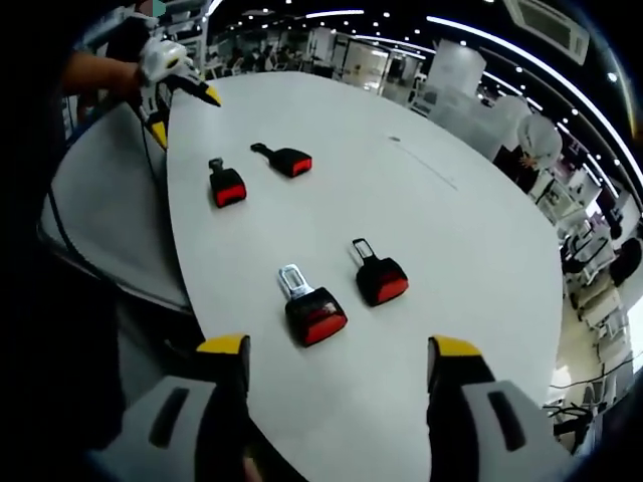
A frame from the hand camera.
what's the real distance point (x=358, y=374) to point (x=263, y=211)
(in centimeters)
24.1
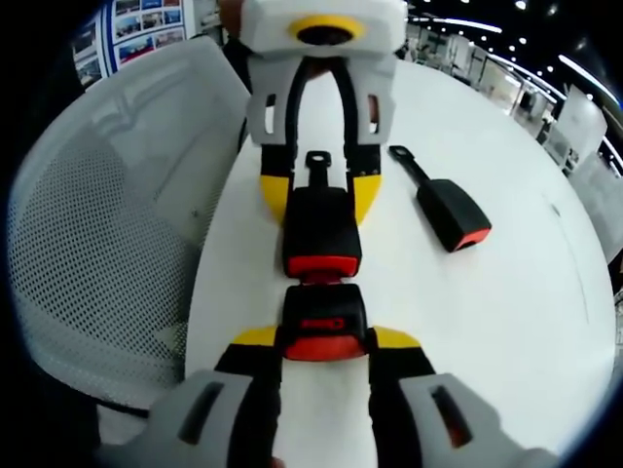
what's the real distance point (x=484, y=152) to point (x=462, y=326)
(in centimeters)
34.4
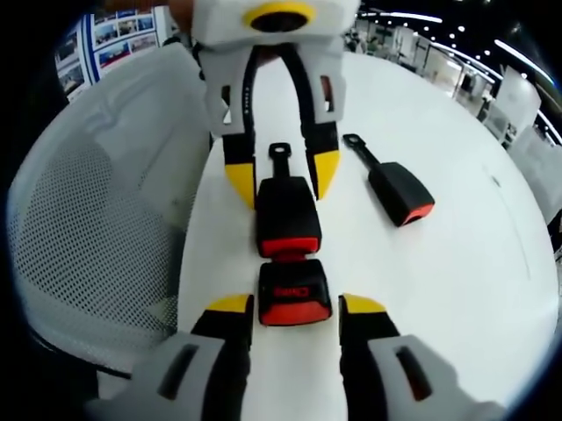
what's the real distance point (x=312, y=235) to point (x=405, y=75)
(in centimeters)
116.0
